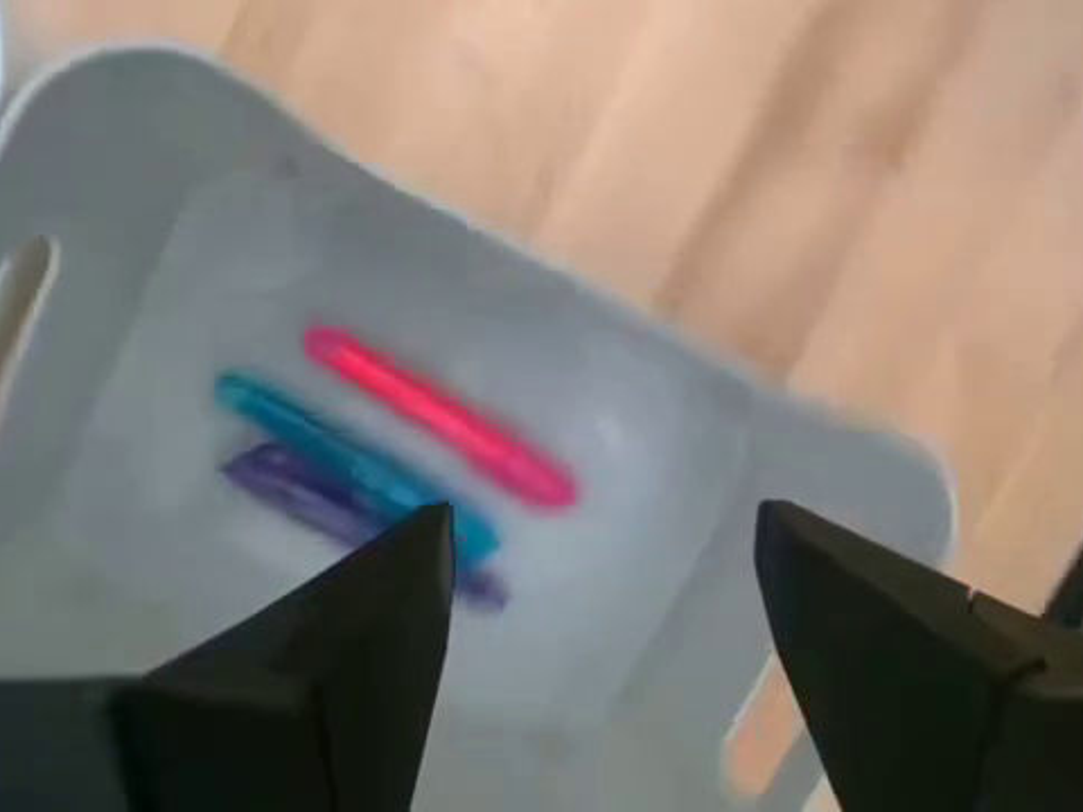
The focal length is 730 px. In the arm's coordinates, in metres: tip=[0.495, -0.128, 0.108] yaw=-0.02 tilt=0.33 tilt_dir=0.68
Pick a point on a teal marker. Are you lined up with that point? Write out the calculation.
Teal marker: at (326, 443)
Going straight down, the gripper lands at: (492, 435)
Offset right in the image ≈ -0.044 m
Offset up in the image ≈ 0.000 m
Image right, in the arm's axes = (cos(yaw), sin(yaw)) = (cos(-0.02), sin(-0.02)) = (1.000, -0.020)
Image up, in the arm's axes = (-sin(yaw), cos(yaw)) = (0.020, 1.000)
Move = offset right × image right + offset up × image up = -0.044 × (1.000, -0.020) + 0.000 × (0.020, 1.000) = (-0.044, 0.001) m
New position = tip + move = (0.495, -0.128) + (-0.044, 0.001) = (0.451, -0.127) m
Distance to move = √((-0.044)² + 0.001²) = 0.044 m
Lined up (within 0.02 m)? 0.044 ≥ 0.02, so no
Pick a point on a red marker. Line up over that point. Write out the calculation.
Red marker: at (438, 418)
Going straight down, the gripper lands at: (492, 435)
Offset right in the image ≈ -0.014 m
Offset up in the image ≈ 0.006 m
Image right, in the arm's axes = (cos(yaw), sin(yaw)) = (cos(-0.02), sin(-0.02)) = (1.000, -0.020)
Image up, in the arm's axes = (-sin(yaw), cos(yaw)) = (0.020, 1.000)
Move = offset right × image right + offset up × image up = -0.014 × (1.000, -0.020) + 0.006 × (0.020, 1.000) = (-0.014, 0.006) m
New position = tip + move = (0.495, -0.128) + (-0.014, 0.006) = (0.481, -0.122) m
Distance to move = √((-0.014)² + 0.006²) = 0.015 m
Already lined up (within 0.02 m)? 0.015 < 0.02, so yes
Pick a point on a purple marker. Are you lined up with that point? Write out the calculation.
Purple marker: at (319, 497)
Going straight down, the gripper lands at: (492, 435)
Offset right in the image ≈ -0.047 m
Offset up in the image ≈ -0.015 m
Image right, in the arm's axes = (cos(yaw), sin(yaw)) = (cos(-0.02), sin(-0.02)) = (1.000, -0.020)
Image up, in the arm's axes = (-sin(yaw), cos(yaw)) = (0.020, 1.000)
Move = offset right × image right + offset up × image up = -0.047 × (1.000, -0.020) + (-0.015) × (0.020, 1.000) = (-0.047, -0.014) m
New position = tip + move = (0.495, -0.128) + (-0.047, -0.014) = (0.448, -0.142) m
Distance to move = √((-0.047)² + (-0.014)²) = 0.049 m
Lined up (within 0.02 m)? 0.049 ≥ 0.02, so no
